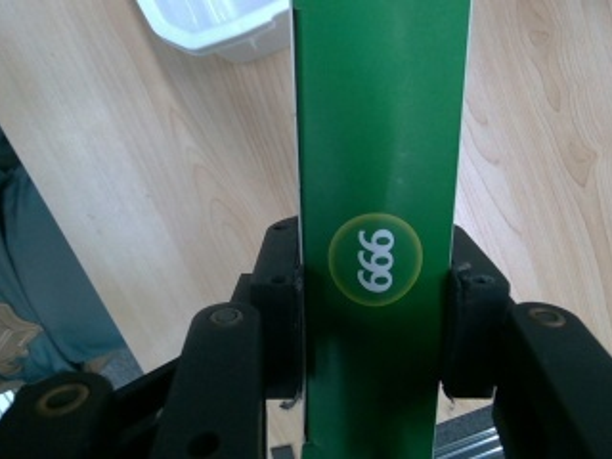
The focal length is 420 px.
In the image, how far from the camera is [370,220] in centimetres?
7.6

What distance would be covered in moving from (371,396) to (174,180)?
28.7cm

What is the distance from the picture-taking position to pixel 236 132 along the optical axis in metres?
0.326

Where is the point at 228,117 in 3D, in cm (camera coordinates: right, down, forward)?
(-5.9, -8.6, 32.4)

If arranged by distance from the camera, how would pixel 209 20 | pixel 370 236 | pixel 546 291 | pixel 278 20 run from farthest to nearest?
1. pixel 546 291
2. pixel 209 20
3. pixel 278 20
4. pixel 370 236

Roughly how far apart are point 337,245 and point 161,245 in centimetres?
29.9

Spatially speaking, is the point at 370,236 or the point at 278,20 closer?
the point at 370,236

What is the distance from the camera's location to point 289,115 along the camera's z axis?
12.70 inches

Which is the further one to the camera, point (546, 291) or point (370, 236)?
point (546, 291)

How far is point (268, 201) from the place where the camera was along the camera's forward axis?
0.339m

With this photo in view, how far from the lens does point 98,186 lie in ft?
1.113

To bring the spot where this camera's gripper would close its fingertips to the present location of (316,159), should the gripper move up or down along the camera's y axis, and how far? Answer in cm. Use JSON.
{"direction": "up", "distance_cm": 1.9}

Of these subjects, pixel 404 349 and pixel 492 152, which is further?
pixel 492 152

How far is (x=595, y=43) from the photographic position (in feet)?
0.997

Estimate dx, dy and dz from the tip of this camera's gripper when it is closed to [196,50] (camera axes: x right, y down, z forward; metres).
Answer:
(-0.066, -0.090, 0.084)

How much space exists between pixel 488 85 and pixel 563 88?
6.0cm

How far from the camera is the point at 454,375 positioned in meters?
0.080

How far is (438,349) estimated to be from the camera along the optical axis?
8.2 cm

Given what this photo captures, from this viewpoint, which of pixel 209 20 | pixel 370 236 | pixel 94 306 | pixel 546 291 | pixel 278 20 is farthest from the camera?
pixel 94 306

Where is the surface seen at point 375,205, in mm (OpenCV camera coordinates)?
(13, -4, 76)

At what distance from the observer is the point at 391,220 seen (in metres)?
0.076

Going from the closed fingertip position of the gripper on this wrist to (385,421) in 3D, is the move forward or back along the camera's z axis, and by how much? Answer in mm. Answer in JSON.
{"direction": "back", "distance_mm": 25}

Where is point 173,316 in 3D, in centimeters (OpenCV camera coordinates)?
(-11.4, 7.5, 36.4)

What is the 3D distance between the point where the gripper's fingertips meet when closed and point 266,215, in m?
0.235

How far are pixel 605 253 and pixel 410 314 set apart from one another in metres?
0.354

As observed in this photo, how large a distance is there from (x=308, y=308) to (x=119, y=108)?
0.301 meters
